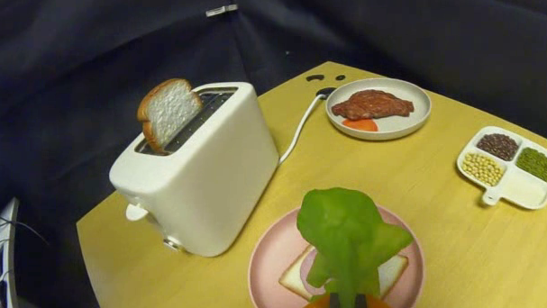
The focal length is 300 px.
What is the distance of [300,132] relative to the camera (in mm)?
561

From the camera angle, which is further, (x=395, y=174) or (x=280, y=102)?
(x=280, y=102)

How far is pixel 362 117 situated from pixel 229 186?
29.2cm

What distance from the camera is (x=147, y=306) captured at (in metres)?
0.355

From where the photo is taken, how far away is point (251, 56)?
1031 millimetres

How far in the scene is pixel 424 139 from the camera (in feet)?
1.501

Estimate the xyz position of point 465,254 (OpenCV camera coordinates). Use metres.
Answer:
(0.223, 0.136, 0.276)

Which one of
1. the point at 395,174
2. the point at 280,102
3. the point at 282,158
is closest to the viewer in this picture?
the point at 395,174

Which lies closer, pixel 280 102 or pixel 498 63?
pixel 498 63

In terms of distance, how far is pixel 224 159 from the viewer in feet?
1.177

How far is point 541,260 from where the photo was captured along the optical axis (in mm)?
221

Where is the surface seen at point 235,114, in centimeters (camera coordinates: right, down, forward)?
(-4.9, -5.6, 36.6)

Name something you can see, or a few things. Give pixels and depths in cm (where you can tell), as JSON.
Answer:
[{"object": "round pink plate", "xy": [272, 273], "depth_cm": 32.5}, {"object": "cream-white toaster", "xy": [199, 178], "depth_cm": 32.5}, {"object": "light wooden bench", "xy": [507, 290], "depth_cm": 21.7}, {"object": "soft leafy greens", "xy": [351, 238]}]

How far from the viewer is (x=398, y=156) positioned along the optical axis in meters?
0.442

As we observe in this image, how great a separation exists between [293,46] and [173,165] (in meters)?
0.792

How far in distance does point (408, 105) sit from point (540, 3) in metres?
0.348

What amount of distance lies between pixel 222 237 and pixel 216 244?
0.014 meters

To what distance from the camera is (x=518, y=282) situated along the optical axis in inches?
8.50
